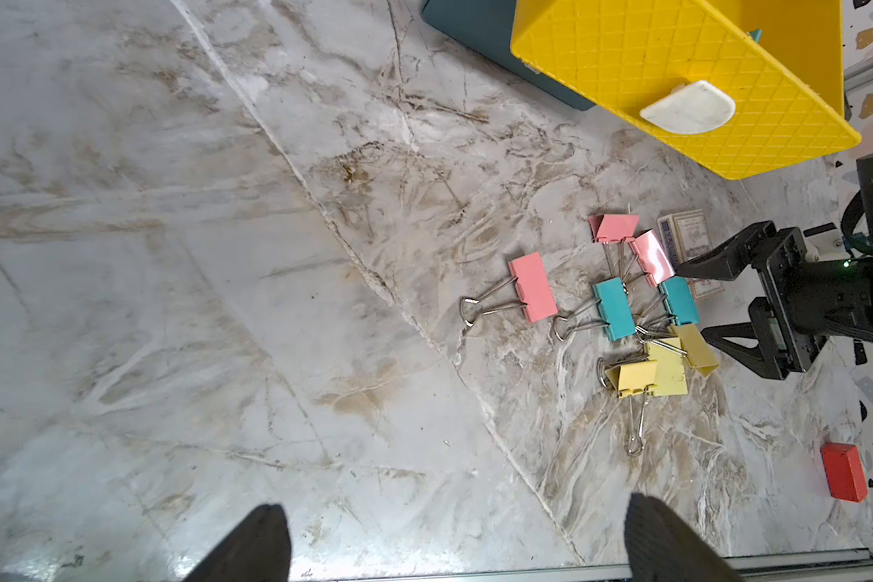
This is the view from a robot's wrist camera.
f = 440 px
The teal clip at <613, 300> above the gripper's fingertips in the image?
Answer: Yes.
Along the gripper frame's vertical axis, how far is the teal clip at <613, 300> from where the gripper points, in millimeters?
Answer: The up/down move of the end effector in its own frame that lines it up with the teal clip at <613, 300> is 115 millimeters down.
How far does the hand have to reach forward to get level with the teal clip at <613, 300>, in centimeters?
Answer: 28.6 centimeters in the pointing direction.
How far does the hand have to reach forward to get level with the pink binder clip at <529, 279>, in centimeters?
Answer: 25.7 centimeters in the pointing direction.
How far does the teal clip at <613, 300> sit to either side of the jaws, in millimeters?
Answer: It's 140 millimeters to the right.
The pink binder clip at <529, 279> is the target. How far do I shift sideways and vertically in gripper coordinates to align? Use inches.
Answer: The gripper should go 2.3 inches to the right and 3.1 inches down.
